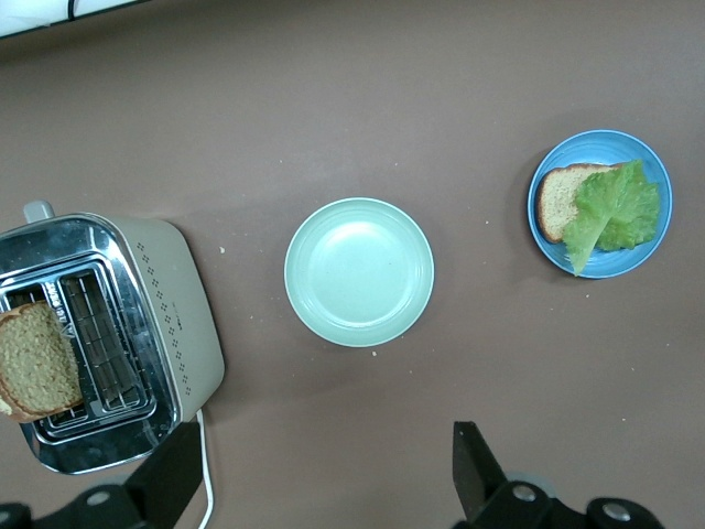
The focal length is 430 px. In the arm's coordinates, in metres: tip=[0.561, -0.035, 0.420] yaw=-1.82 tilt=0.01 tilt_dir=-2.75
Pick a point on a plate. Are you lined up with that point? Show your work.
Plate: pixel (358, 267)
Where the gripper would land: (346, 284)
Gap right in the picture: about 0.017 m
Gap up in the picture: about 0.023 m
Picture right, in the arm's axes = (cos(yaw), sin(yaw)) = (cos(-1.82), sin(-1.82)) = (-0.247, -0.969)
Picture up, in the arm's axes = (-sin(yaw), cos(yaw)) = (0.969, -0.247)
Move = gap right * picture right + gap up * picture up = 0.017 * (-0.247, -0.969) + 0.023 * (0.969, -0.247) = (0.018, -0.022) m
Target = tip + move = (0.561, -0.035) + (0.018, -0.022) = (0.579, -0.057) m
Distance to move = sqrt(0.018^2 + (-0.022)^2) = 0.028 m
Lined up (within 0.02 m)? 0.028 >= 0.02, so no
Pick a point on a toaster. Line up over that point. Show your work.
Toaster: pixel (118, 280)
Where the gripper would land: (346, 284)
Gap right in the picture: about -0.214 m
Gap up in the picture: about 0.033 m
Picture right, in the arm's axes = (cos(yaw), sin(yaw)) = (cos(-1.82), sin(-1.82)) = (-0.247, -0.969)
Picture up, in the arm's axes = (-sin(yaw), cos(yaw)) = (0.969, -0.247)
Move = gap right * picture right + gap up * picture up = -0.214 * (-0.247, -0.969) + 0.033 * (0.969, -0.247) = (0.085, 0.199) m
Target = tip + move = (0.561, -0.035) + (0.085, 0.199) = (0.646, 0.164) m
Distance to move = sqrt(0.085^2 + 0.199^2) = 0.216 m
Lined up already (within 0.02 m)? 0.216 >= 0.02, so no
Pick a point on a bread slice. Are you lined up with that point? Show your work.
Bread slice: pixel (40, 386)
Where the gripper would land: (346, 284)
Gap right in the picture: about -0.282 m
Gap up in the picture: about -0.061 m
Picture right, in the arm's axes = (cos(yaw), sin(yaw)) = (cos(-1.82), sin(-1.82)) = (-0.247, -0.969)
Picture up, in the arm's axes = (-sin(yaw), cos(yaw)) = (0.969, -0.247)
Move = gap right * picture right + gap up * picture up = -0.282 * (-0.247, -0.969) + (-0.061) * (0.969, -0.247) = (0.011, 0.288) m
Target = tip + move = (0.561, -0.035) + (0.011, 0.288) = (0.572, 0.253) m
Distance to move = sqrt(0.011^2 + 0.288^2) = 0.288 m
Lined up (within 0.02 m)? 0.288 >= 0.02, so no
